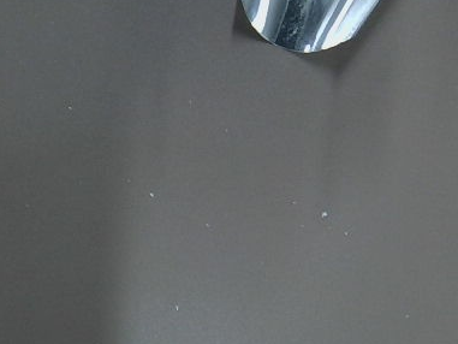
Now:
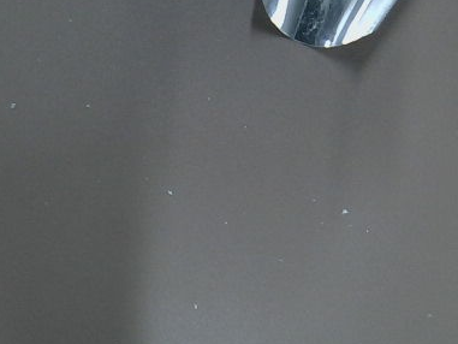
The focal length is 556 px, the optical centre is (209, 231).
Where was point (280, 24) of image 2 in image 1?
[261, 29]
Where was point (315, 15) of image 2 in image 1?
[295, 20]
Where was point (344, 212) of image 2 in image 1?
[324, 214]
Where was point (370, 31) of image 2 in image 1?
[349, 37]
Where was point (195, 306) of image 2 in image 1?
[176, 307]
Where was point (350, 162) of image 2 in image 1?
[329, 166]
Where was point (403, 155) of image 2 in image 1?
[381, 159]
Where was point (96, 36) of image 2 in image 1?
[78, 39]
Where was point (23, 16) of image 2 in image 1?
[5, 17]
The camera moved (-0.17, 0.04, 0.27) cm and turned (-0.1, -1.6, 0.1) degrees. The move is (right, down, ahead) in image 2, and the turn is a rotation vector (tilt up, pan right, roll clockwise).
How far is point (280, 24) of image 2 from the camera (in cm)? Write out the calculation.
Match in image 1: (261, 29)
Lens distortion: small
Without the rotation = (261, 29) rotated by (0.1, 1.6, -0.1) degrees = (276, 27)
Disparity in x = 276 - 280 = -4 px, too small to triangulate
Depth ≈ 30.8 cm
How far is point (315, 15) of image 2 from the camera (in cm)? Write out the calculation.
Match in image 1: (295, 20)
Lens distortion: small
Without the rotation = (295, 20) rotated by (0.1, 1.6, -0.1) degrees = (311, 18)
Disparity in x = 311 - 315 = -4 px, too small to triangulate
Depth ≈ 30.3 cm
